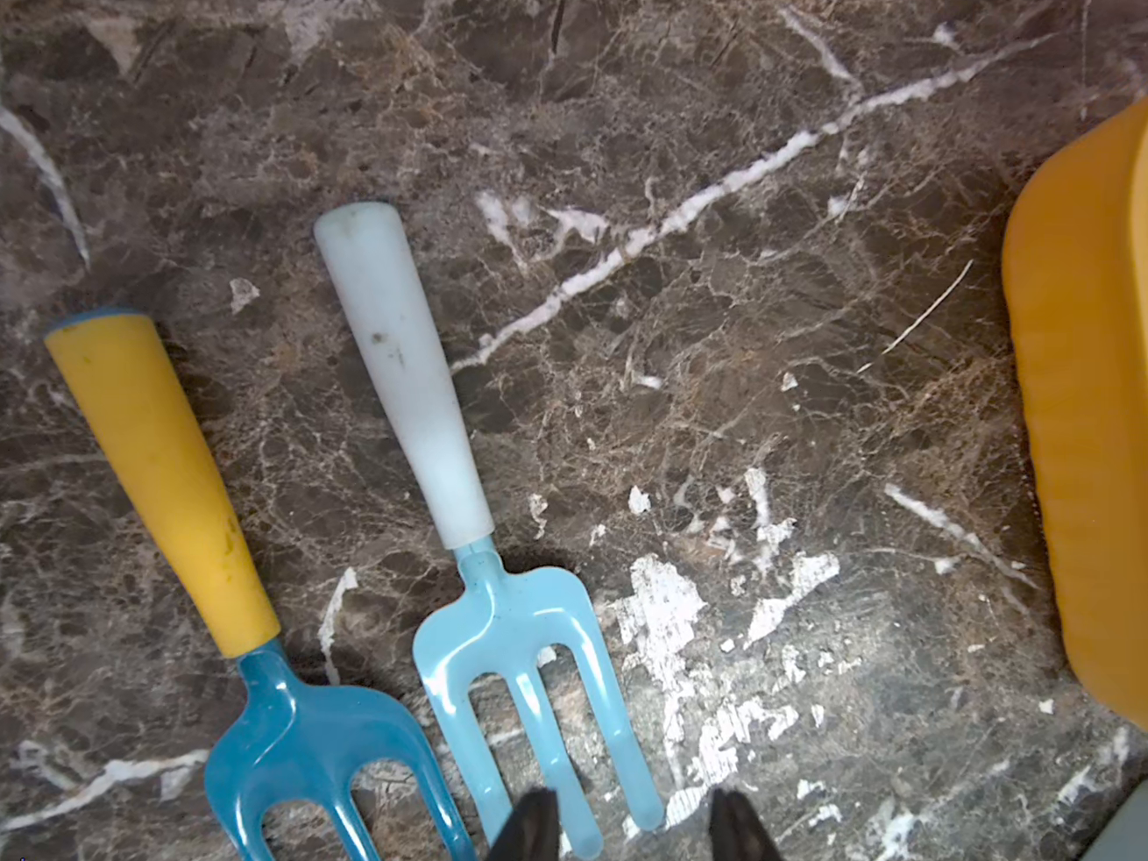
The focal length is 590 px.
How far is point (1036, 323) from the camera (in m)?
0.214
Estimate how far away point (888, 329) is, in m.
0.229
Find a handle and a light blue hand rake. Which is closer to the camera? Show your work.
Handle: pixel (363, 241), depth ≈ 17.2 cm
Light blue hand rake: pixel (520, 614), depth ≈ 20.6 cm
Compare the depths: 17.2 < 20.6
Answer: handle
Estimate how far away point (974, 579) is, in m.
0.248
